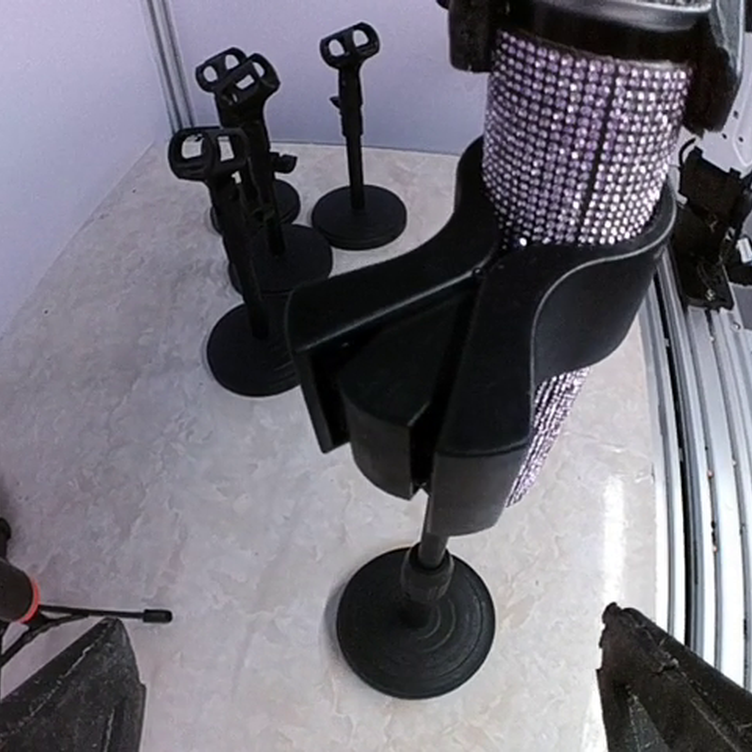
(1) Identify whether the stand @ x=246, y=345 is left or right of the gripper in the image.
Solution: left
(2) How far back from the lens is the stand @ x=246, y=345?
Solution: 20.0 inches
